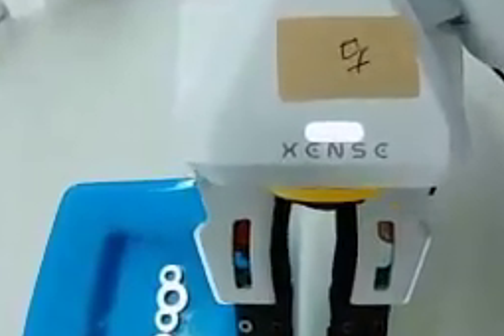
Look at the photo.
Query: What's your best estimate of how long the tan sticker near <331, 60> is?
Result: about 0.024 metres
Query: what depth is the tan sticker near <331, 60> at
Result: about 0.071 metres
